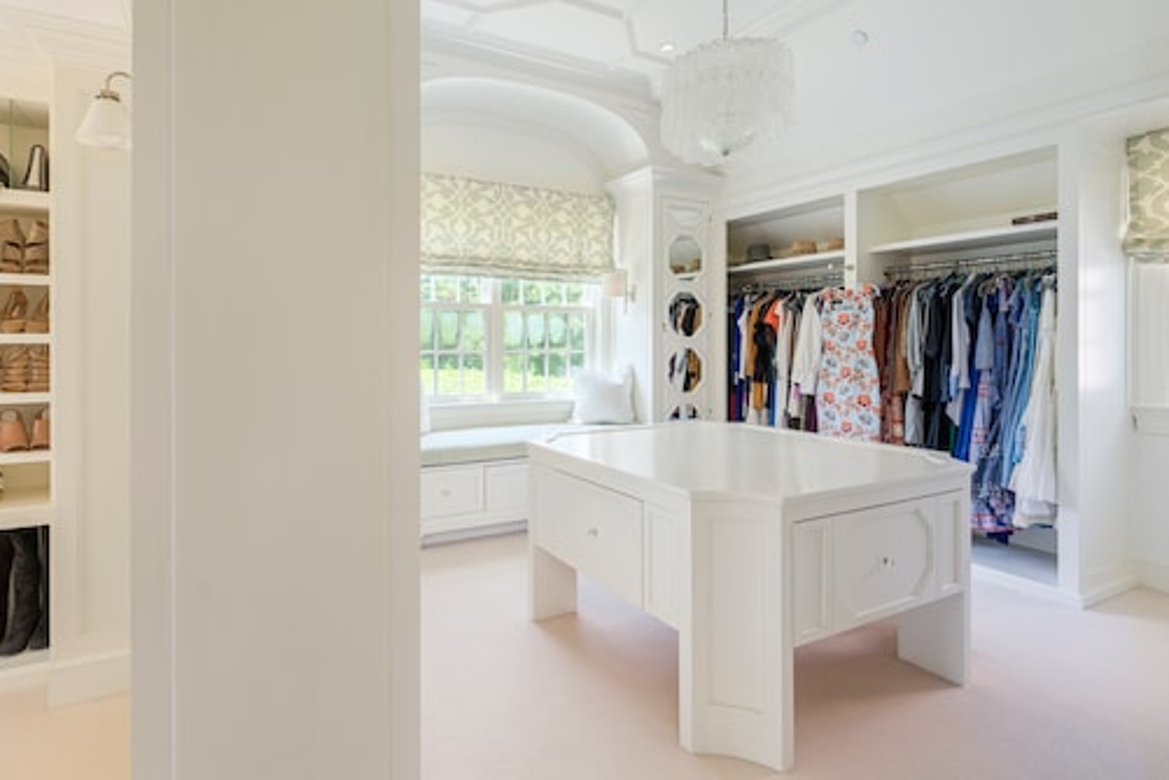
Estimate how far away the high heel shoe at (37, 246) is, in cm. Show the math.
Opposite edges: (36, 219), (36, 273)
Real size across the view ≈ 20.8 cm
Size in the image = 273 − 219 = 54 px
Focal length ≈ 600 px
Depth = focal length × real size / size in the image = 600 × 20.8 / 54 = 231.1 cm
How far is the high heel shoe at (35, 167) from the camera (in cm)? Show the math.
Opposite edges: (38, 144), (34, 190)
Real size across the view ≈ 18.1 cm
Size in the image = √((38 − 34)² + (190 − 144)²) = 46 px
Depth = focal length × real size / size in the image = 600 × 18.1 / 46 = 236.1 cm
